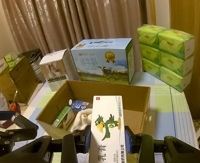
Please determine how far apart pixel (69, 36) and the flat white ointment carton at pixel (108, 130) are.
Pixel (69, 36) and the flat white ointment carton at pixel (108, 130) are 60.3 in apart.
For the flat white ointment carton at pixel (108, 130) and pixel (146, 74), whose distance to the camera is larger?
Of the flat white ointment carton at pixel (108, 130) and pixel (146, 74), the one with the larger depth is pixel (146, 74).
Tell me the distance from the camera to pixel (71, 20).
The camera's distance to pixel (71, 20) comes out to 52.7 in.
